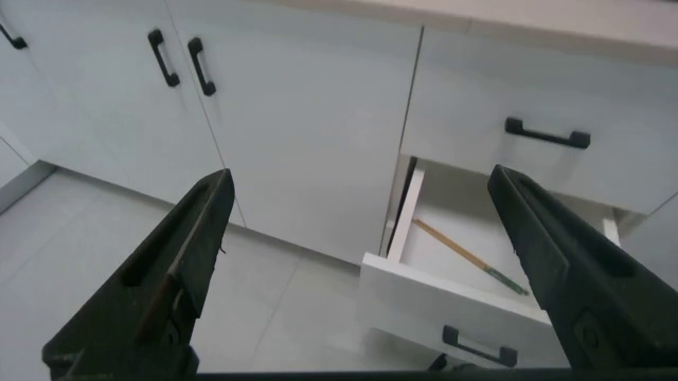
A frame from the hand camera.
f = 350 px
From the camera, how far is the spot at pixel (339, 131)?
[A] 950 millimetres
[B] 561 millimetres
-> B
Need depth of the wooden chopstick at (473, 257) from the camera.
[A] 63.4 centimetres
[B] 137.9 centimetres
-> A
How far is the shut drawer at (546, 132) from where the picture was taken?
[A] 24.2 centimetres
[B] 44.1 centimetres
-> B
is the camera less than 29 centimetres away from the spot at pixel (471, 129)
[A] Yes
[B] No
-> B
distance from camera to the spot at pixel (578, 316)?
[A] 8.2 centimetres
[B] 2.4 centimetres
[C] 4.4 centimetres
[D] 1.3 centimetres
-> A
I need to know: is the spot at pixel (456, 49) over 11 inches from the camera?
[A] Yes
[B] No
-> A
